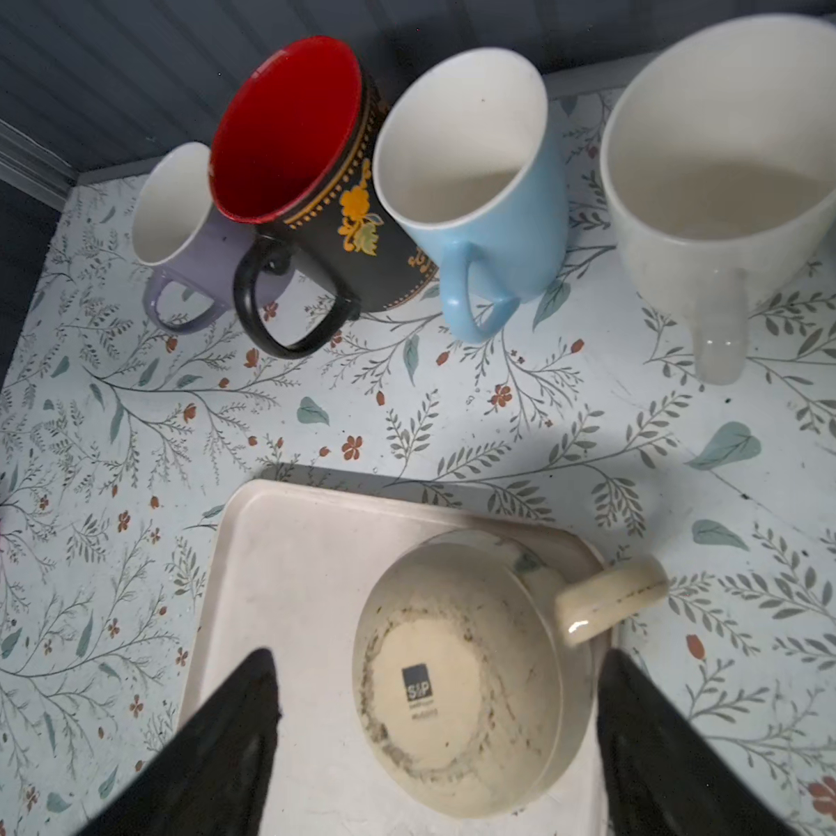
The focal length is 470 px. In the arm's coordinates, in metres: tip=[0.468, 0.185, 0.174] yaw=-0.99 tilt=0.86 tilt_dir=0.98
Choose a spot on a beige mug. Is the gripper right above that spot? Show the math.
Beige mug: pixel (473, 677)
Where the gripper would land: (537, 632)
Error right in the picture ≈ -0.020 m
Error up in the picture ≈ -0.013 m
Picture right, in the arm's axes = (cos(yaw), sin(yaw)) = (cos(-0.99), sin(-0.99)) = (0.549, -0.836)
Picture up, in the arm's axes = (-sin(yaw), cos(yaw)) = (0.836, 0.549)
Move = error right × picture right + error up × picture up = -0.020 × (0.549, -0.836) + (-0.013) × (0.836, 0.549) = (-0.022, 0.010) m
Goal = tip + move = (0.468, 0.185) + (-0.022, 0.010) = (0.446, 0.195) m
Length of the move = √((-0.022)² + 0.010²) = 0.024 m
Lined up (within 0.02 m)? 0.024 ≥ 0.02, so no
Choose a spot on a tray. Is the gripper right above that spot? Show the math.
Tray: pixel (306, 544)
Where the gripper would land: (537, 632)
Error right in the picture ≈ -0.171 m
Error up in the picture ≈ 0.033 m
Picture right, in the arm's axes = (cos(yaw), sin(yaw)) = (cos(-0.99), sin(-0.99)) = (0.549, -0.836)
Picture up, in the arm's axes = (-sin(yaw), cos(yaw)) = (0.836, 0.549)
Move = error right × picture right + error up × picture up = -0.171 × (0.549, -0.836) + 0.033 × (0.836, 0.549) = (-0.066, 0.161) m
Goal = tip + move = (0.468, 0.185) + (-0.066, 0.161) = (0.402, 0.346) m
Length of the move = √((-0.066)² + 0.161²) = 0.174 m
Lined up (within 0.02 m)? 0.174 ≥ 0.02, so no
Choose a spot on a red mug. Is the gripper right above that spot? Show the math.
Red mug: pixel (297, 134)
Where the gripper would land: (537, 632)
Error right in the picture ≈ -0.132 m
Error up in the picture ≈ 0.256 m
Picture right, in the arm's axes = (cos(yaw), sin(yaw)) = (cos(-0.99), sin(-0.99)) = (0.549, -0.836)
Picture up, in the arm's axes = (-sin(yaw), cos(yaw)) = (0.836, 0.549)
Move = error right × picture right + error up × picture up = -0.132 × (0.549, -0.836) + 0.256 × (0.836, 0.549) = (0.142, 0.251) m
Goal = tip + move = (0.468, 0.185) + (0.142, 0.251) = (0.610, 0.436) m
Length of the move = √(0.142² + 0.251²) = 0.288 m
Lined up (within 0.02 m)? 0.288 ≥ 0.02, so no
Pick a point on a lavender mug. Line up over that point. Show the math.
Lavender mug: pixel (190, 242)
Where the gripper would land: (537, 632)
Error right in the picture ≈ -0.212 m
Error up in the picture ≈ 0.205 m
Picture right, in the arm's axes = (cos(yaw), sin(yaw)) = (cos(-0.99), sin(-0.99)) = (0.549, -0.836)
Picture up, in the arm's axes = (-sin(yaw), cos(yaw)) = (0.836, 0.549)
Move = error right × picture right + error up × picture up = -0.212 × (0.549, -0.836) + 0.205 × (0.836, 0.549) = (0.055, 0.290) m
Goal = tip + move = (0.468, 0.185) + (0.055, 0.290) = (0.523, 0.475) m
Length of the move = √(0.055² + 0.290²) = 0.295 m
Already lined up (within 0.02 m)? 0.295 ≥ 0.02, so no
